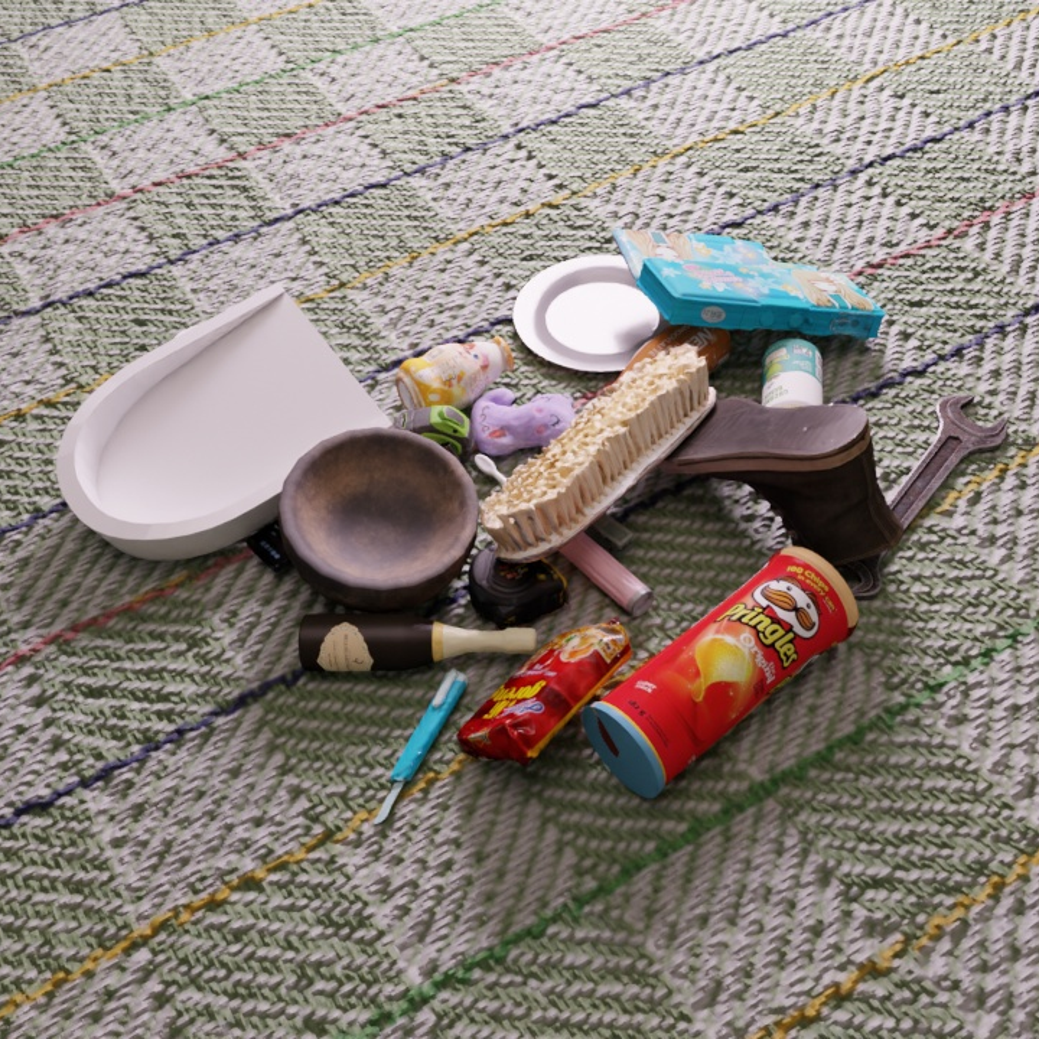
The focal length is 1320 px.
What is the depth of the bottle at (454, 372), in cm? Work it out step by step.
Edge pixels: (395, 383), (514, 365)
Real size parallel to the image plane ≈ 11.2 cm
Size in the image = √((514 − 395)² + (383 − 365)²) = 120 px
Depth = focal length × real size / size in the image = 1320 × 11.2 / 120 = 123.2 cm
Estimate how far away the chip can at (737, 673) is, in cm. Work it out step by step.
Edge pixels: (605, 765), (837, 571)
Real size parallel to the image plane ≈ 22.7 cm
Size in the image = √((837 − 605)² + (765 − 571)²) = 302 px
Depth = focal length × real size / size in the image = 1320 × 22.7 / 302 = 99.2 cm
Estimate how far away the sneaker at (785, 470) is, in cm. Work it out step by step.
Edge pixels: (707, 415), (902, 529)
Real size parallel to the image plane ≈ 19.2 cm
Size in the image = √((902 − 707)² + (529 − 415)²) = 226 px
Depth = focal length × real size / size in the image = 1320 × 19.2 / 226 = 112.1 cm
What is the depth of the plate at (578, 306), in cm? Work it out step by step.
Edge pixels: (513, 313), (659, 313)
Real size parallel to the image plane ≈ 14.7 cm
Size in the image = 659 − 513 = 146 px
Depth = focal length × real size / size in the image = 1320 × 14.7 / 146 = 132.9 cm
